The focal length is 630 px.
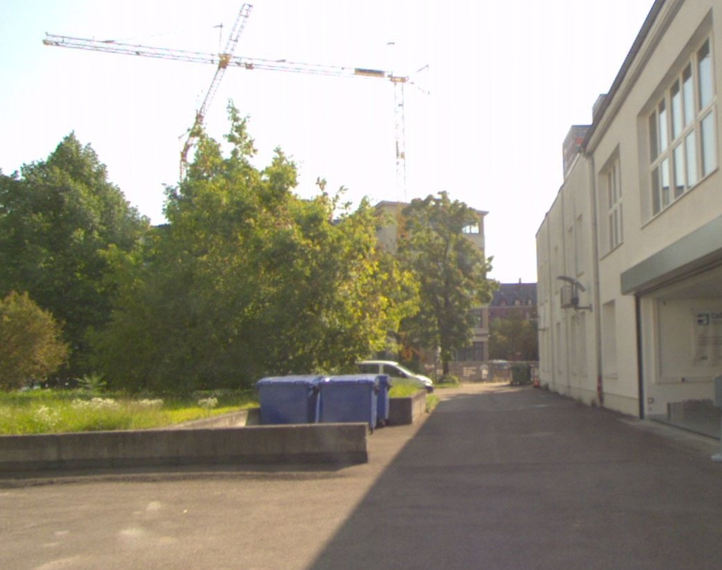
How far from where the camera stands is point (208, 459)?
30.5ft

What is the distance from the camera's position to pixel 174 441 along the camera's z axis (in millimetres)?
9413

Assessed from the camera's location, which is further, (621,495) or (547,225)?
(547,225)

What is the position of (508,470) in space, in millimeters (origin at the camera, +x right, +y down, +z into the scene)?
(2188, 2717, 8774)

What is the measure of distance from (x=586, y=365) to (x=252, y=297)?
11936 mm

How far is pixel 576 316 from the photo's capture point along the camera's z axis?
74.5ft

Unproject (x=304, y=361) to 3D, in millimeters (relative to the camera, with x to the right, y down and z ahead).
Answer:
(-1565, 2395, 19655)

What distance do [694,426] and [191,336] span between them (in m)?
12.9

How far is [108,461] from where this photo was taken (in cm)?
955

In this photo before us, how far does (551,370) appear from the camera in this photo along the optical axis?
29491 mm

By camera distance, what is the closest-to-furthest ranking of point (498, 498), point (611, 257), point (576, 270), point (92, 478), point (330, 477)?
point (498, 498), point (330, 477), point (92, 478), point (611, 257), point (576, 270)

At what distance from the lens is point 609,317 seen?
18.8m

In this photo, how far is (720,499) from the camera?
240 inches

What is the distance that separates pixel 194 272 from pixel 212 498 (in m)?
11.5

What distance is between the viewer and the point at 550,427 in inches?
590

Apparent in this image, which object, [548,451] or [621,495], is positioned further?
[548,451]

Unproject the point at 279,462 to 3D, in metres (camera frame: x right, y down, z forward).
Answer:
(-1.09, 2.53, 9.07)

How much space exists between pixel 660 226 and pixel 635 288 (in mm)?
1716

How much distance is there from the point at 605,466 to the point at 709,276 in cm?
423

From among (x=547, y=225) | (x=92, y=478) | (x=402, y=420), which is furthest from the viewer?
(x=547, y=225)

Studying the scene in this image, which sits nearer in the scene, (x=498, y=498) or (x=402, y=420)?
(x=498, y=498)

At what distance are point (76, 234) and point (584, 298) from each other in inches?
905

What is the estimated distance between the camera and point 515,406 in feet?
75.6
